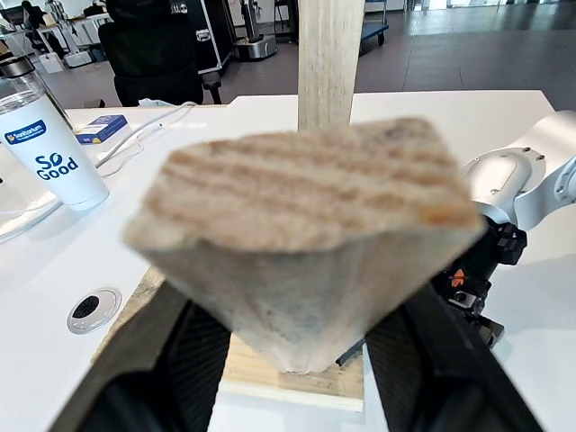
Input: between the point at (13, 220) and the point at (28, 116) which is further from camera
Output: I'd go with the point at (13, 220).
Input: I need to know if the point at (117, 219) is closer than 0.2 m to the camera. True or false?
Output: False.
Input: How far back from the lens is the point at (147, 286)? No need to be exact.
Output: Its depth is about 0.29 m.
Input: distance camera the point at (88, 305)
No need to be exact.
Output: It's roughly 0.29 m from the lens.
